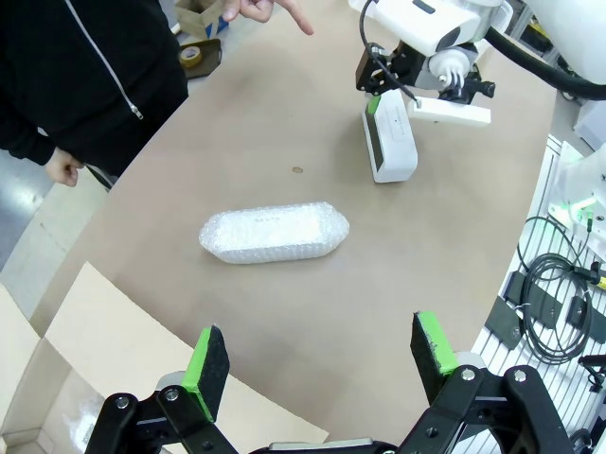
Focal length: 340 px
> Let me know the depth of the spot at pixel (95, 197). Measure in centimeters. Just the number.
143.0
> delta depth the spot at pixel (321, 319) vs the spot at pixel (74, 326) in centimeters? Just the number.
11.0
> At what distance from the camera does the spot at pixel (165, 339) appear in centimeters? Just the number.
33.4
> Would the spot at pixel (60, 190) be more than 320 cm from the camera in this shot?
no
> Please report the distance between the lens and the spot at pixel (116, 306). Measure in centimeters. Just the number.
34.3
